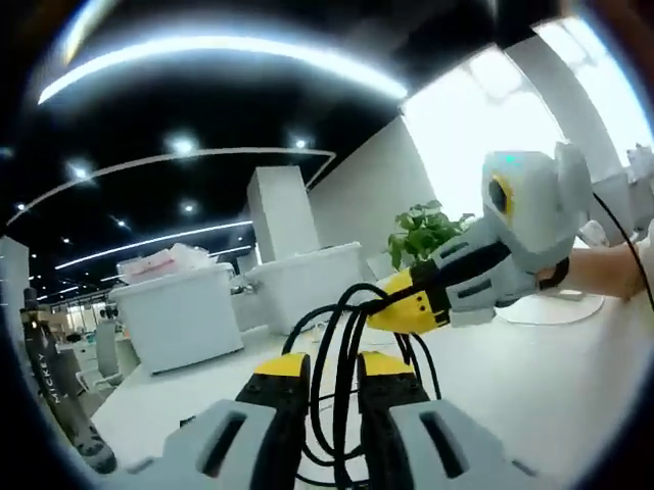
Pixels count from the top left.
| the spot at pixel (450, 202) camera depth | 2.3 m |
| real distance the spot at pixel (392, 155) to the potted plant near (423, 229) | 2.4 m |
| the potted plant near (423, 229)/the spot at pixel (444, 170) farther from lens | The spot at pixel (444, 170) |
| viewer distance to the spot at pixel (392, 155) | 2.8 m |
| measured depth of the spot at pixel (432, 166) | 2.4 m |
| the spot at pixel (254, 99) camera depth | 1.9 m |
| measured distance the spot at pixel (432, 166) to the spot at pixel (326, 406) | 2.7 m |
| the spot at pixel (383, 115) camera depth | 2.7 m |
